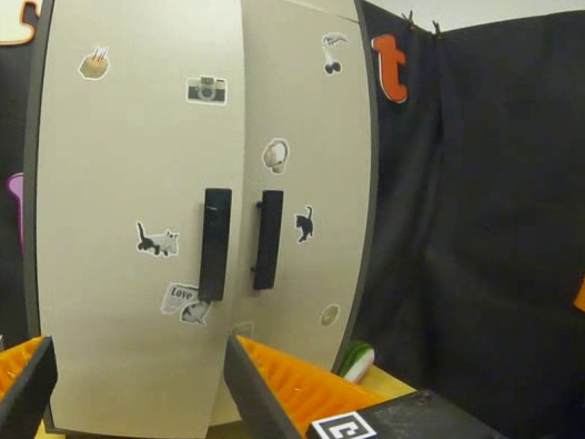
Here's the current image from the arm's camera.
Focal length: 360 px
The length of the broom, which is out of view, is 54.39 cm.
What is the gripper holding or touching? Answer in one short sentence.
The gripper doesn't appear to be holding anything.
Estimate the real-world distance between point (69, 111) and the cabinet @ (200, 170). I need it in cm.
17.1 centimeters.
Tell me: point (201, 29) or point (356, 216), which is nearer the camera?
Point (201, 29).
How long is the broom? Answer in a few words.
54.39 cm
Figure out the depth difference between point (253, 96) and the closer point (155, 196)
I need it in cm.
6.6 centimeters.
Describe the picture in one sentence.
A pale two-door cabinet with black handles and various stickers stands in front of dark fabric, with black and orange gripper fingers in the foreground.
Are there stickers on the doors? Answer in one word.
Yes
